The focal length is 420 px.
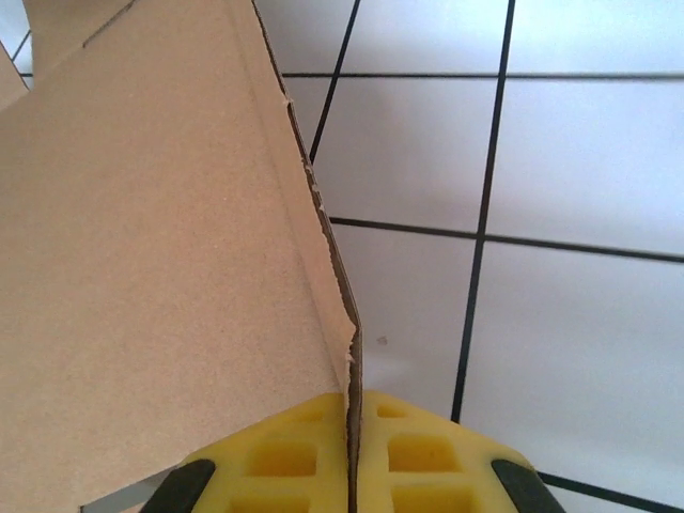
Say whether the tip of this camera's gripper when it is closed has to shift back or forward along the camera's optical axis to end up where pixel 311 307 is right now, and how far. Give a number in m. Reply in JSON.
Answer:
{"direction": "forward", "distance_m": 0.101}

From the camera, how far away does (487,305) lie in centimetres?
19.4

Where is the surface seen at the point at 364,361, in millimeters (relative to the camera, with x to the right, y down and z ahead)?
(11, 47, 198)

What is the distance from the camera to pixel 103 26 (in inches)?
12.01

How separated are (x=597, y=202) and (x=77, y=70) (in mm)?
343

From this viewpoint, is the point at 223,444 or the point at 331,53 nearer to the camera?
the point at 223,444

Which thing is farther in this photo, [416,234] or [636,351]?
[416,234]

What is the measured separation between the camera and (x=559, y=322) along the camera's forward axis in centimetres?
18.4

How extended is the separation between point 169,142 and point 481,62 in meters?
0.189

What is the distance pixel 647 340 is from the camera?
6.84 inches

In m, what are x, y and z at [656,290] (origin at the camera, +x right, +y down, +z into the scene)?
(0.136, 0.013, 0.180)

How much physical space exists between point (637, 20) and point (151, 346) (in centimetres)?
31.2

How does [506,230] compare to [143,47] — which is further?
[143,47]

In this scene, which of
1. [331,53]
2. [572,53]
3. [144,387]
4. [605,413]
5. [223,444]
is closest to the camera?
[223,444]

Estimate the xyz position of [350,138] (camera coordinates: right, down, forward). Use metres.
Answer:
(0.005, -0.072, 0.246)

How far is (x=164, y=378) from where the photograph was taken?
0.203 metres

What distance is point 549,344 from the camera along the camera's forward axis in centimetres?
18.2

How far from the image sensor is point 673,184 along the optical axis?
0.636ft

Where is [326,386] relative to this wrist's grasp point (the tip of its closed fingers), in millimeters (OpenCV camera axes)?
(-8, 19, 85)

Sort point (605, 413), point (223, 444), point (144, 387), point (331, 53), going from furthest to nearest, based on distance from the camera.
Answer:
1. point (331, 53)
2. point (144, 387)
3. point (605, 413)
4. point (223, 444)

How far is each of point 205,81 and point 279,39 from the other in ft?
0.231

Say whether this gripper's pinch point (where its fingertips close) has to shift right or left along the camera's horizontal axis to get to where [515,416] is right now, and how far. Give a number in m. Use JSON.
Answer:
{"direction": "right", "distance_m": 0.071}

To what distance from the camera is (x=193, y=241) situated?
222mm

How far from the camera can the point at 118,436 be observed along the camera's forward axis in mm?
201

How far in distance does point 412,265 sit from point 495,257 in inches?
1.56

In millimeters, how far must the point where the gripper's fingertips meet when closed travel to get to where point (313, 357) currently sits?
93

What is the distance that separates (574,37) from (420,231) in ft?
0.474
